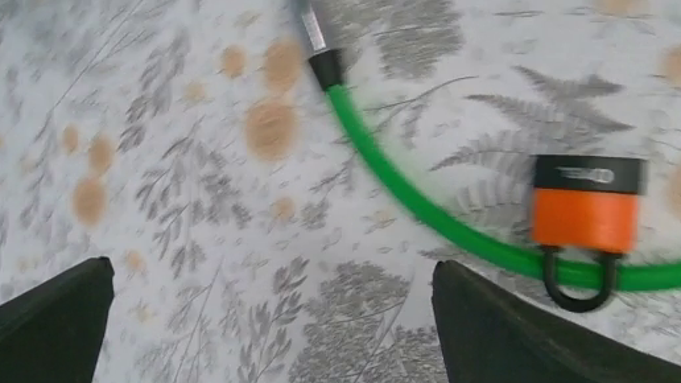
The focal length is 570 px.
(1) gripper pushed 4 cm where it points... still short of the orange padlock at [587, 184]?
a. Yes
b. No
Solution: a
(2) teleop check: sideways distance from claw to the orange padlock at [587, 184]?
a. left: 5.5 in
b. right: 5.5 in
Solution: b
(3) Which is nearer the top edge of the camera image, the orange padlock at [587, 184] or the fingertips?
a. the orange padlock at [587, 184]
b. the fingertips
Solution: a
